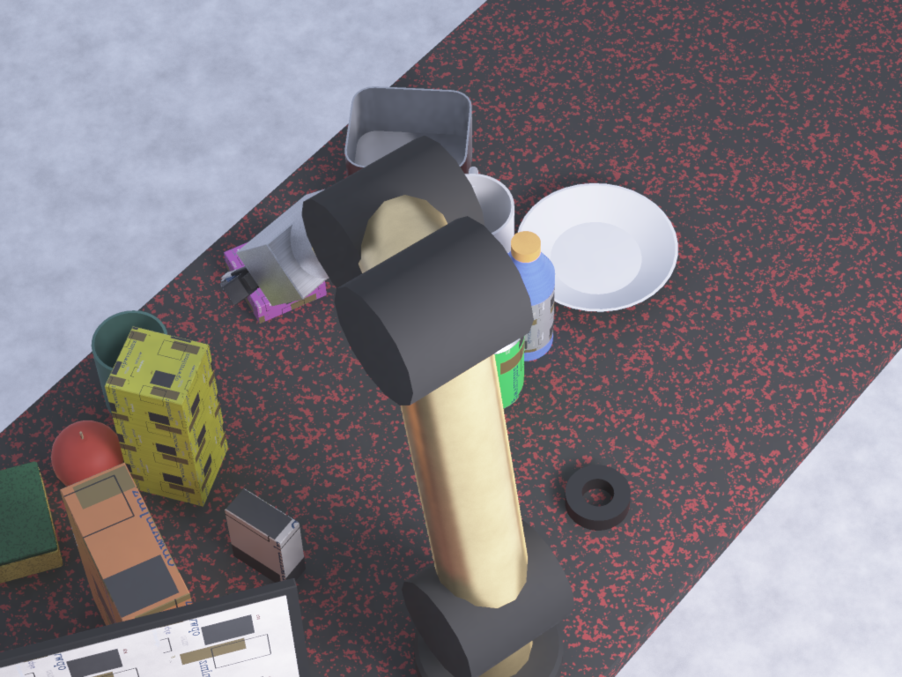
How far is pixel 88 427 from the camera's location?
2.173m

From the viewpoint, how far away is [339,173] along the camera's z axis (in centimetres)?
244.1

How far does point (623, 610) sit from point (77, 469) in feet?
1.808

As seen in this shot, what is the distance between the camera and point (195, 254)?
3308 millimetres

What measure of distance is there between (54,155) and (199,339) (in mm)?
1203

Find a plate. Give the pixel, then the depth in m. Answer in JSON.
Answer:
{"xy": [603, 245], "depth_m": 2.370}

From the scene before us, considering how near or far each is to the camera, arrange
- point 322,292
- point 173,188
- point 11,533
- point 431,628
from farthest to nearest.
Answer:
1. point 173,188
2. point 322,292
3. point 11,533
4. point 431,628

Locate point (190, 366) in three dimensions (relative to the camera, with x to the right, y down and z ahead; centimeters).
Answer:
(-24.5, 2.6, 206.9)

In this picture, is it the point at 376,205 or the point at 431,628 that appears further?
the point at 431,628

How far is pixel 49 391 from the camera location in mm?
2277

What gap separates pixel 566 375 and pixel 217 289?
38.8 cm

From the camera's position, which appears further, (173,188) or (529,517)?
(173,188)

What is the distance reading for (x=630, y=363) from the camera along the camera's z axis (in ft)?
7.496

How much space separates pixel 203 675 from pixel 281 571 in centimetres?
42.0

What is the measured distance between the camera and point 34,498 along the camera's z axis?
7.080 feet

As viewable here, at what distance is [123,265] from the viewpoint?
10.819 feet

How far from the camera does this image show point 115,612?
6.294 ft

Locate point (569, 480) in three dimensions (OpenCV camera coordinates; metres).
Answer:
(0.118, 0.141, 2.181)
